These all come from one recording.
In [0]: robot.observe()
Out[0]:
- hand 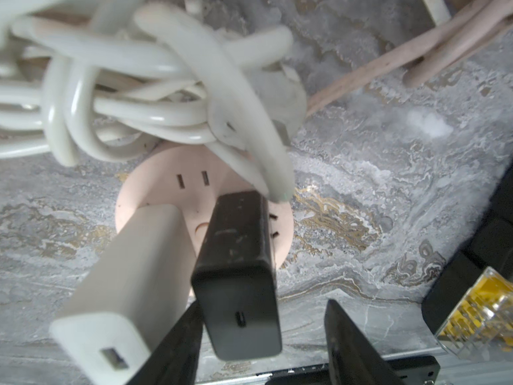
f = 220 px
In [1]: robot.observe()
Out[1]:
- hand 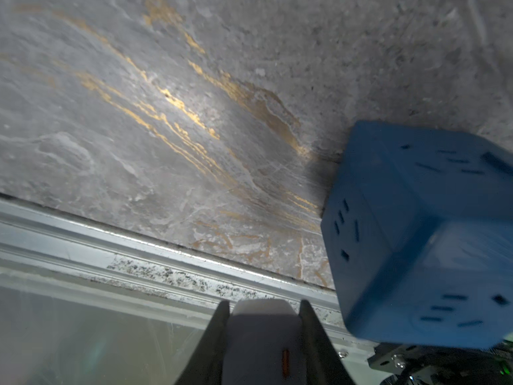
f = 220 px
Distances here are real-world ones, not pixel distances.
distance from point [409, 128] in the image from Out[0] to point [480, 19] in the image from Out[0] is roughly 5.5cm
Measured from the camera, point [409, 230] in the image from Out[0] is 16.9cm away.
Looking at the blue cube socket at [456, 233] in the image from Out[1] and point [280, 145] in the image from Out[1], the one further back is point [280, 145] in the image from Out[1].
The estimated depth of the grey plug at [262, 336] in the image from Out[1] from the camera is 7.8cm.
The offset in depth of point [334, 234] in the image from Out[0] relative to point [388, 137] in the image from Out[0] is 3.3cm.
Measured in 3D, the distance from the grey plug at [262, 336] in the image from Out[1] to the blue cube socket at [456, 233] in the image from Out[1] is 6.5cm.
